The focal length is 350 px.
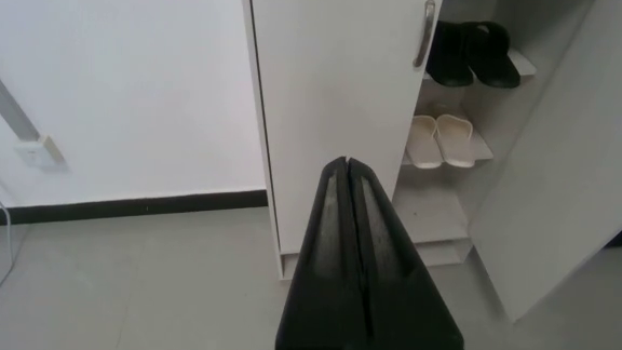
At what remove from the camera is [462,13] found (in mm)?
719

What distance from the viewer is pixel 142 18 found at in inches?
26.38

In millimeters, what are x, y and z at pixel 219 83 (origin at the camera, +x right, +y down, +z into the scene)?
(-198, -196, 770)

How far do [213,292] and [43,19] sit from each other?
0.658 meters

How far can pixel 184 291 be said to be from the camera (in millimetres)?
873

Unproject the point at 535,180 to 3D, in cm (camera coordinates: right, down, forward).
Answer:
(41.5, 1.1, 64.8)

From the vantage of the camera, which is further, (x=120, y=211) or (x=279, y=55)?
(x=120, y=211)

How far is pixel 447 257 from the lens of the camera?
92.8cm

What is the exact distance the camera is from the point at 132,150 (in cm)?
87.3

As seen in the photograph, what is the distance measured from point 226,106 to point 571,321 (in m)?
0.979

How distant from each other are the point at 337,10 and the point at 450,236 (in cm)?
62.1

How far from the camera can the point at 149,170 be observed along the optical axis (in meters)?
0.919

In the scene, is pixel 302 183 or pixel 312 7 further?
pixel 302 183

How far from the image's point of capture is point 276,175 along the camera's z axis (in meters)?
0.603

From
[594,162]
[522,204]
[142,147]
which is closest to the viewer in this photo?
[594,162]

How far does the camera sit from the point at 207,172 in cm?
94.3

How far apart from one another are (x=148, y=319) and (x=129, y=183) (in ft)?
1.161

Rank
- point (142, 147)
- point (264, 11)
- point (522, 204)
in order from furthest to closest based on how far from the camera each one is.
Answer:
point (142, 147), point (522, 204), point (264, 11)

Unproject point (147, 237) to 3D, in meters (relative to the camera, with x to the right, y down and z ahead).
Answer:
(-0.450, 0.170, 0.971)

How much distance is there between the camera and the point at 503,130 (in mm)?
698

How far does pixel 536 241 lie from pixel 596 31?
37.2 centimetres

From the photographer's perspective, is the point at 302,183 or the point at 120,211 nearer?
the point at 302,183

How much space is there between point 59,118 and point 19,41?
0.170 meters
